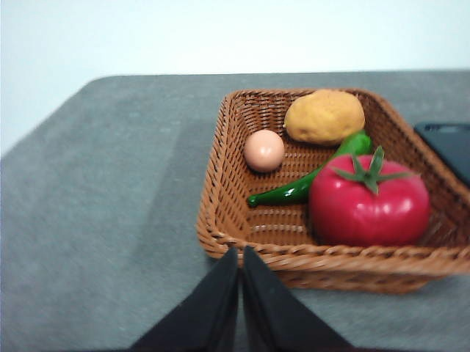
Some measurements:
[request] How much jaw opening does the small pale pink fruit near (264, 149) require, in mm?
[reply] Around 43 mm, I'd say.
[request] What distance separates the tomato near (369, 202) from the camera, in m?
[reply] 0.222 m, roughly.
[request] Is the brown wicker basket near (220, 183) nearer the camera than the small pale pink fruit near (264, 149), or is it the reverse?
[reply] The brown wicker basket is the nearer one.
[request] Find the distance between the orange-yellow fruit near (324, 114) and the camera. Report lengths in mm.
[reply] I'd estimate 370 mm.
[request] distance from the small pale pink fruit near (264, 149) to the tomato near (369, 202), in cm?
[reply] Around 13.9 cm.
